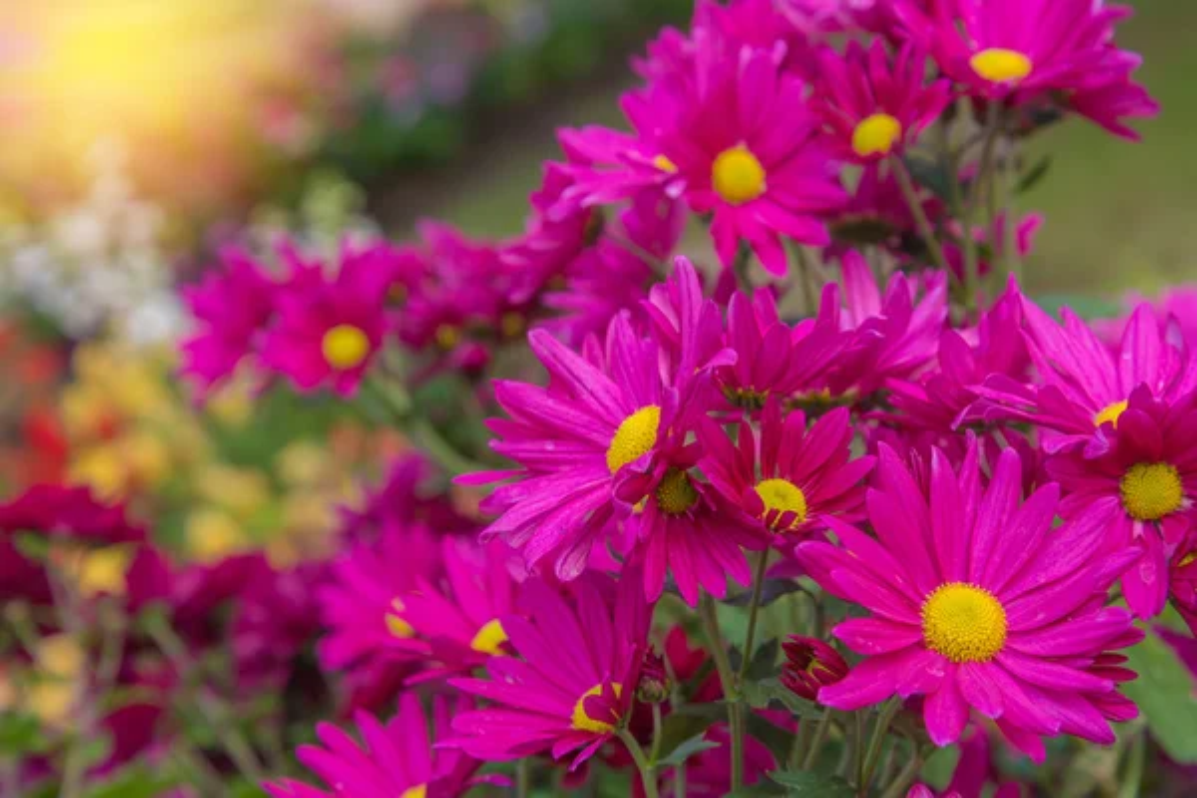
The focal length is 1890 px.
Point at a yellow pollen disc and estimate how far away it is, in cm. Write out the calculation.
Position in the image: (964, 623)
Edges: (924, 601), (1002, 645)
Apparent size = sqrt((1002 - 924)**2 + (645 - 601)**2) = 90 px
Real size ~ 1.6 cm
Depth = focal length * real size / apparent size = 1890 * 1.6 / 90 = 33.6 cm
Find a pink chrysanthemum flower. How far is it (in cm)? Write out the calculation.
Position in the image: (974, 605)
Edges: (830, 521), (1114, 685)
Apparent size = sqrt((1114 - 830)**2 + (685 - 521)**2) = 328 px
Real size ~ 5.8 cm
Depth = focal length * real size / apparent size = 1890 * 5.8 / 328 = 33.4 cm
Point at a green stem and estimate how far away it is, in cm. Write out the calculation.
Position in the image: (727, 685)
Edges: (707, 593), (743, 783)
Apparent size = sqrt((743 - 707)**2 + (783 - 593)**2) = 193 px
Real size ~ 3.7 cm
Depth = focal length * real size / apparent size = 1890 * 3.7 / 193 = 36.2 cm
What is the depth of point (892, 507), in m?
0.335
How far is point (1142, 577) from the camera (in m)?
0.338
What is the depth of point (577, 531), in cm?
35.1
